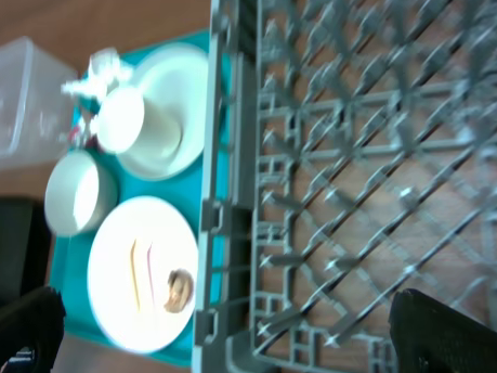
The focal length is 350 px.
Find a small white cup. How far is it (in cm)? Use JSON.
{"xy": [139, 130], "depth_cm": 38.8}
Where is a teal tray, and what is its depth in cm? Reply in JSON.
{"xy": [178, 190], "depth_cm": 45.7}
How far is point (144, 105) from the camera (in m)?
0.390
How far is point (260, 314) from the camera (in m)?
0.352
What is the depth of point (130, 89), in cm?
40.3
